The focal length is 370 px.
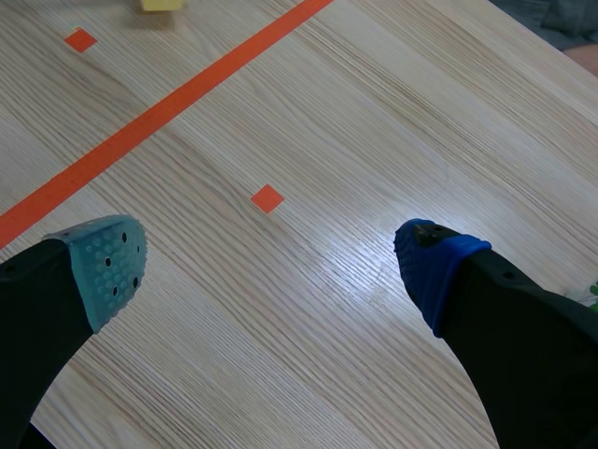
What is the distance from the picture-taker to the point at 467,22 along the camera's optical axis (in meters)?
0.426

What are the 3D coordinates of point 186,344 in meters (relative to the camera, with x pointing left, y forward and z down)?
(0.080, 0.248, 0.083)

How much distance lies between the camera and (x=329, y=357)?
263 millimetres

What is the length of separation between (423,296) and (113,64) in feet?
1.087

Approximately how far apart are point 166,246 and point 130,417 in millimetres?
113

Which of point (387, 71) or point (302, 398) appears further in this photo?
point (387, 71)

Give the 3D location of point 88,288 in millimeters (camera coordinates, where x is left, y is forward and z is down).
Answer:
(57, 96, 17)

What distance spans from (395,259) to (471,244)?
0.211 meters

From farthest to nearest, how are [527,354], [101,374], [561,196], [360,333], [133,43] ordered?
[561,196]
[133,43]
[360,333]
[101,374]
[527,354]

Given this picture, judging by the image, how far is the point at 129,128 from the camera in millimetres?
296

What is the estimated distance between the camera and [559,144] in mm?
383

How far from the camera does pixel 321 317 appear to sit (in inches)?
10.72

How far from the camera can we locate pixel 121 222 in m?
0.108

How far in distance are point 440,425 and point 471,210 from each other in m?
0.181

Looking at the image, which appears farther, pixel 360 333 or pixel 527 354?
pixel 360 333

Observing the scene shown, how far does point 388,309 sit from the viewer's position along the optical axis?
0.284 m

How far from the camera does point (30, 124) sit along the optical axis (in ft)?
0.924
